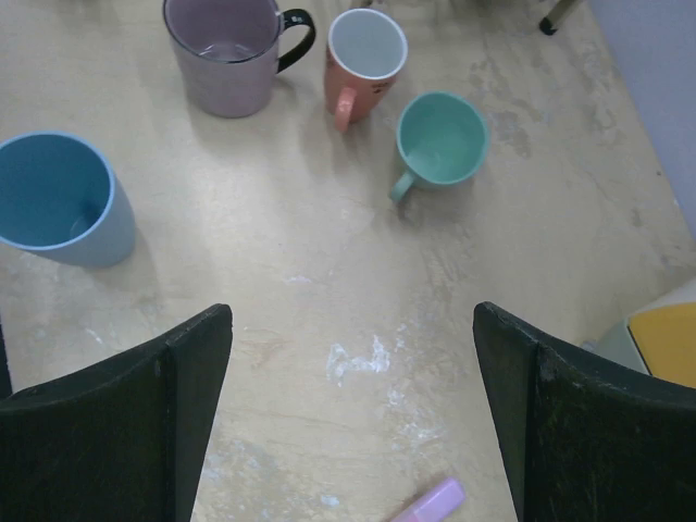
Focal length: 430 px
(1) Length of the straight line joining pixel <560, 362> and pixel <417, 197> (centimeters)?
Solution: 35.5 cm
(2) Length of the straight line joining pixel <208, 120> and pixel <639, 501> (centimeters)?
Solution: 42.1 cm
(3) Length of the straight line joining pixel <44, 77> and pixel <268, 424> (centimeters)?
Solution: 36.5 cm
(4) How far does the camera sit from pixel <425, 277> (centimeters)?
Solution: 41.6 cm
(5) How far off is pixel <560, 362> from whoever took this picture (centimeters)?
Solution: 9.0 cm
